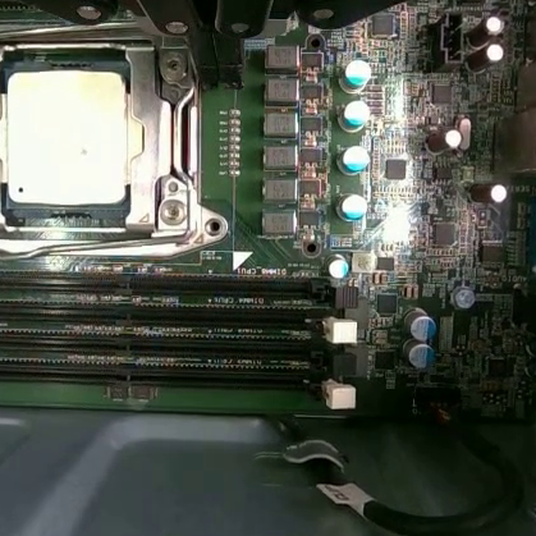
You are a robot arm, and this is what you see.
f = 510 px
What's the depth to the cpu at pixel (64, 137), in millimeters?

around 163 mm

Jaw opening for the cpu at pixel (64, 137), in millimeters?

around 39 mm

